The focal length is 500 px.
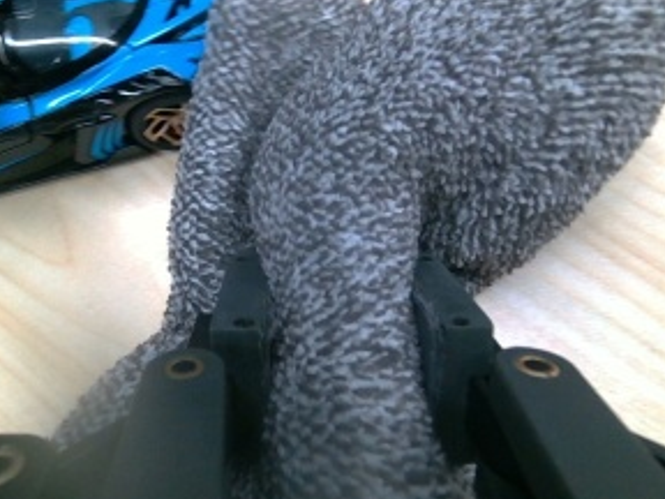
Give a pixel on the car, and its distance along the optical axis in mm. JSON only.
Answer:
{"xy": [31, 84], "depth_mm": 106}

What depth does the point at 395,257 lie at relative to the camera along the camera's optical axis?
0.07 meters

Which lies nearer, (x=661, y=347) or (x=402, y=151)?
(x=402, y=151)

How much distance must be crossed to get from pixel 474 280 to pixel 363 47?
0.149 ft

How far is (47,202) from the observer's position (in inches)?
4.92

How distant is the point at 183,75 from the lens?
110 millimetres

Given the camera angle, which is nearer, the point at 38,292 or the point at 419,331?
the point at 419,331

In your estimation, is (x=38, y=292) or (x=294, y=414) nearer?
(x=294, y=414)

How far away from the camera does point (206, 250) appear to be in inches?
3.52

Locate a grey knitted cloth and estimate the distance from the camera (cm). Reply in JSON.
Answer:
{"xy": [398, 174], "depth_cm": 7.1}

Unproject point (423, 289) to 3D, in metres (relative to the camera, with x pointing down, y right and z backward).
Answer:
(0.006, 0.013, -0.073)

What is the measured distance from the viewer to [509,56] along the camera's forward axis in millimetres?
74

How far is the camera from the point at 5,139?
0.11 metres

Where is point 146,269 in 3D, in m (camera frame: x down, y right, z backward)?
(0.005, -0.046, -0.119)

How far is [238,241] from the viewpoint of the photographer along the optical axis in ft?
0.29

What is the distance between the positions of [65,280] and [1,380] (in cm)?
2.7

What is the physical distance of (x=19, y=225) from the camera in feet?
0.41

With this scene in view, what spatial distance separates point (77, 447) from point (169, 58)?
8.5cm

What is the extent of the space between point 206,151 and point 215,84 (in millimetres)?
12
